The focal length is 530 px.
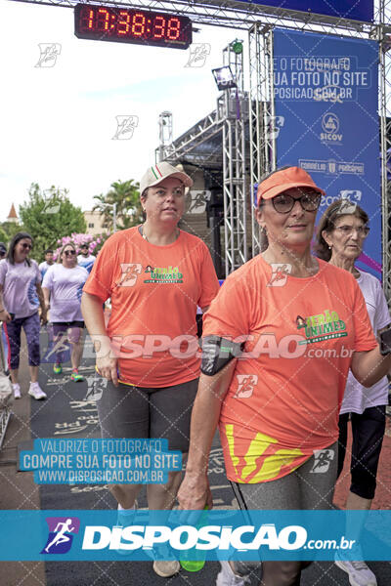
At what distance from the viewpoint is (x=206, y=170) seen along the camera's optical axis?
17516 mm

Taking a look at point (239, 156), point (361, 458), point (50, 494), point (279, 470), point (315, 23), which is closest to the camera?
point (279, 470)

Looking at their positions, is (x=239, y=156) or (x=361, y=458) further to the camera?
(x=239, y=156)

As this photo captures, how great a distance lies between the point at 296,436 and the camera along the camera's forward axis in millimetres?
1793

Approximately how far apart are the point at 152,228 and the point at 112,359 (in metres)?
0.72

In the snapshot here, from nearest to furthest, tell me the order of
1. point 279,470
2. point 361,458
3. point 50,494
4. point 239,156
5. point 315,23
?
point 279,470 < point 361,458 < point 50,494 < point 315,23 < point 239,156

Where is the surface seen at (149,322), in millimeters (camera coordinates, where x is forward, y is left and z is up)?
(2713, 236, -151)

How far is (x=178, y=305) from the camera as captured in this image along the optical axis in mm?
2770

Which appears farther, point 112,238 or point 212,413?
point 112,238

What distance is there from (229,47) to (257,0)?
168cm

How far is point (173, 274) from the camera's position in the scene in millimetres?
2768

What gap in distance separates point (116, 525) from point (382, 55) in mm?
7268

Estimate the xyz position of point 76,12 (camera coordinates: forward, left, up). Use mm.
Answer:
(6887, 1531, 3622)

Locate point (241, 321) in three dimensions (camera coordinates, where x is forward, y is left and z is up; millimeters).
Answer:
(1775, -154, -96)

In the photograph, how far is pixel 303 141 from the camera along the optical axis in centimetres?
761

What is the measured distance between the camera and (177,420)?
8.99 feet

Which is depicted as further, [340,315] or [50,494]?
[50,494]

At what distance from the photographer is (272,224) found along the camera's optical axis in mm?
1872

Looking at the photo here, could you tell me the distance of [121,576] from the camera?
9.04ft

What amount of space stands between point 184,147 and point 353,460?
12872 millimetres

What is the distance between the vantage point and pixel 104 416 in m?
2.78

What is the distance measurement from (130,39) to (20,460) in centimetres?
555

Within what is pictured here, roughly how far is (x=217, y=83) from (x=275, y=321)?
30.4 ft
